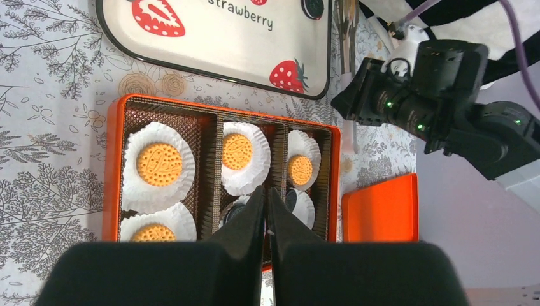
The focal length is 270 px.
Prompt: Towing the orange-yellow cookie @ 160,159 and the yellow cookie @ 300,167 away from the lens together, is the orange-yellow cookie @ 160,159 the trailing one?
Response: yes

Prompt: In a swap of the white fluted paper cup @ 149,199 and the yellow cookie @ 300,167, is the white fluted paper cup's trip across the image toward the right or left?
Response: right

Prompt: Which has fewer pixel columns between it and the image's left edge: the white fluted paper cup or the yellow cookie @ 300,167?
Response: the white fluted paper cup

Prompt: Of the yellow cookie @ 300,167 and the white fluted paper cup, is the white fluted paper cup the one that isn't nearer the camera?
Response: no

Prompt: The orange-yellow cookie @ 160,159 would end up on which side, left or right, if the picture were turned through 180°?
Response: right

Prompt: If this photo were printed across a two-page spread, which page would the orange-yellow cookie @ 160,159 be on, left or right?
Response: left

